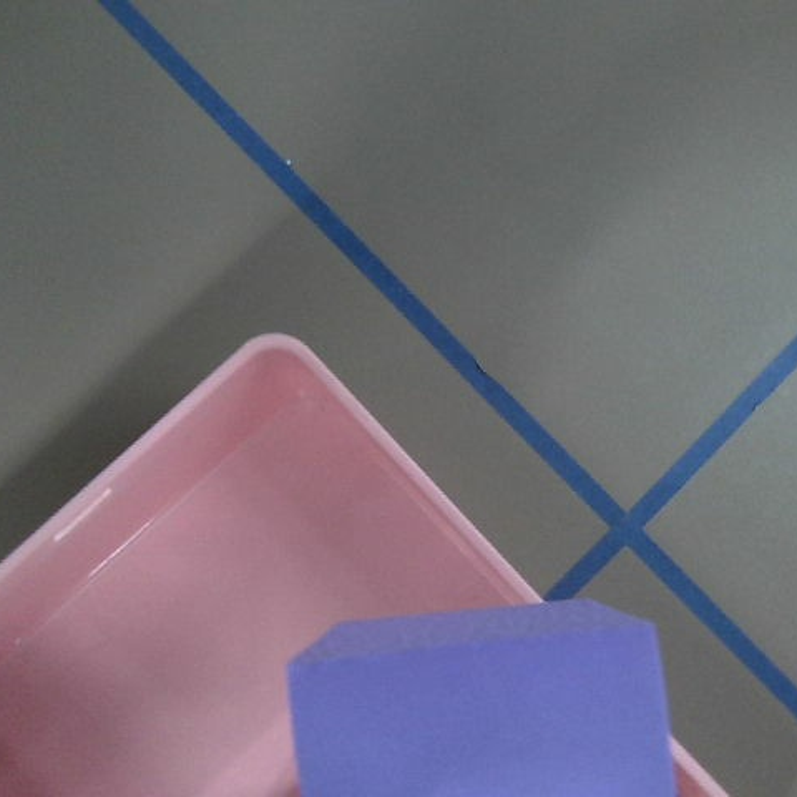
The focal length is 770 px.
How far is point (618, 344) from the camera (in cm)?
35.1
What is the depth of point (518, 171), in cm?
35.3
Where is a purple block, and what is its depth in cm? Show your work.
Position in the image: (520, 701)
Opposite edges: (291, 699), (664, 699)
Apparent span = 664 - 291 = 373 px
Physical span ≈ 6.5 cm
Depth = focal length × physical span / apparent span = 770 × 6.5 / 373 = 13.4 cm
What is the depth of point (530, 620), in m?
0.15
